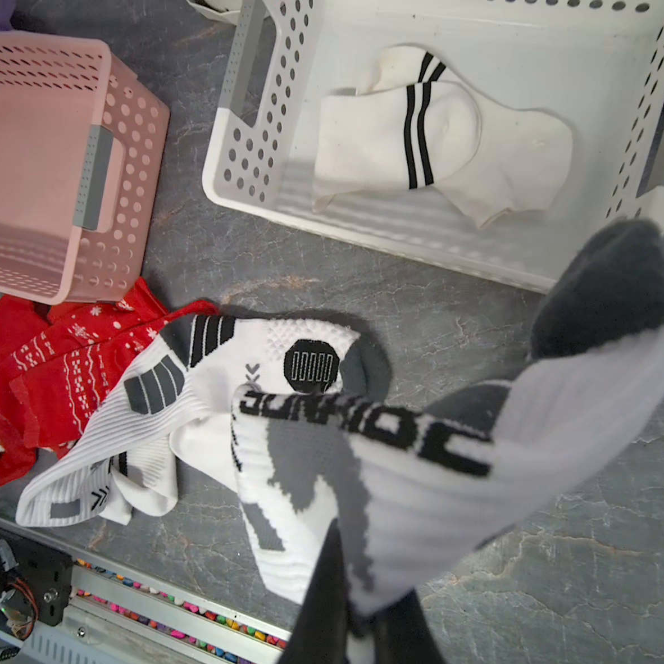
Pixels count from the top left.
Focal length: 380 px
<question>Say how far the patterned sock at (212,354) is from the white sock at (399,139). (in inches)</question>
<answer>9.4 in</answer>
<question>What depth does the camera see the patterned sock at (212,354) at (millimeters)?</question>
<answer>348 mm</answer>
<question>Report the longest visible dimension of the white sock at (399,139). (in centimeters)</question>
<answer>13.4 cm</answer>
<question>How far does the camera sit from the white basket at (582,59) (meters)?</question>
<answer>0.283 m</answer>
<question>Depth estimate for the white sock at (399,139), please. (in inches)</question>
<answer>12.2 in</answer>
